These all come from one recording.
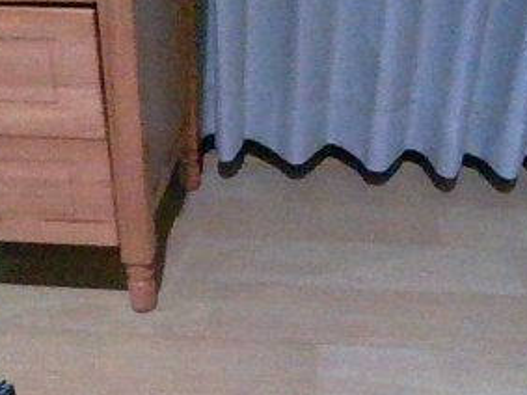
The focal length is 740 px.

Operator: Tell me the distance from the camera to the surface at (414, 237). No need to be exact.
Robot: 1.17 m
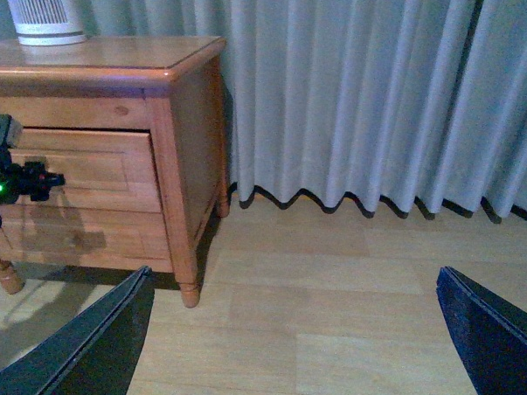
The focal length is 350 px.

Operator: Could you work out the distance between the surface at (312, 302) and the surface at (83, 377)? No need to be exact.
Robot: 0.76 m
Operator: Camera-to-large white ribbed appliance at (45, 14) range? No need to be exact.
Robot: 0.67 m
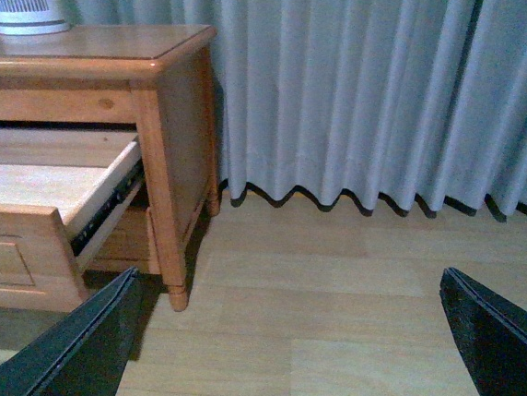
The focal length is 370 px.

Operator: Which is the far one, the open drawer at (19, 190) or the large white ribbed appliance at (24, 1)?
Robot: The large white ribbed appliance
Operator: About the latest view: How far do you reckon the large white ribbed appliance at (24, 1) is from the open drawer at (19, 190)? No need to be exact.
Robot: 0.37 m
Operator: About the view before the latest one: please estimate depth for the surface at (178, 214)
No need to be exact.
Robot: 0.62 m
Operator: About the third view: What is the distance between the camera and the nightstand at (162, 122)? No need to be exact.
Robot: 0.54 m
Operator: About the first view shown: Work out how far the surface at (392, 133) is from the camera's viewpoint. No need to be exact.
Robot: 1.19 m
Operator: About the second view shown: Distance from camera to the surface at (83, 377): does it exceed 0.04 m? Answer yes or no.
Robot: Yes
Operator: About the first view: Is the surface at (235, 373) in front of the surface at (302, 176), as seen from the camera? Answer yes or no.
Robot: Yes
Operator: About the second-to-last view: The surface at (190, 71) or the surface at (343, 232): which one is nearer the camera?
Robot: The surface at (190, 71)
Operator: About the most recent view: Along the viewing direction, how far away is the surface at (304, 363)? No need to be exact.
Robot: 0.66 m
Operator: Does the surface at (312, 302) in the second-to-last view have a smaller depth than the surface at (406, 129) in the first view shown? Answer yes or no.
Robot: Yes
